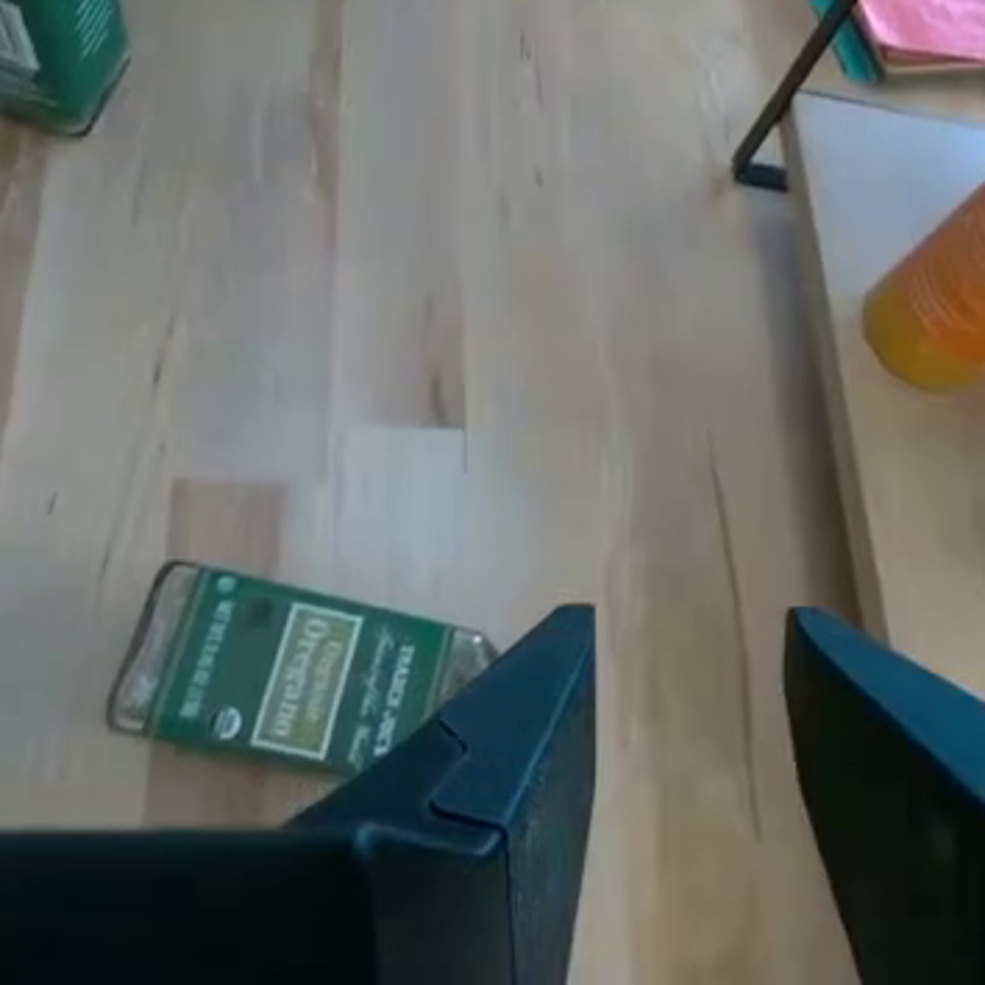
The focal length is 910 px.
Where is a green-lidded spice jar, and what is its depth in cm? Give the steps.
Position in the image: (276, 674)
Edges: (282, 761), (322, 596)
Size in pixels = √((322 - 282)² + (761 - 596)²) = 170 px
Real size ≈ 3.9 cm
Distance from the camera = focal length · real size / size in pixels = 910 · 3.9 / 170 = 20.9 cm
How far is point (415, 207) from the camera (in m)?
0.32
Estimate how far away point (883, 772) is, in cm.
7.7
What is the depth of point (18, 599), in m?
0.24
